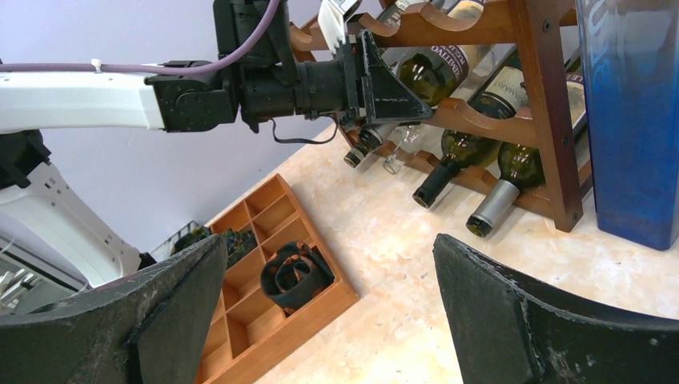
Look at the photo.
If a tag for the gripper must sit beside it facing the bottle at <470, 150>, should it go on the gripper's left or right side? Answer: right
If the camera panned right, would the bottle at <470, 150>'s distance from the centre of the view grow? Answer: no
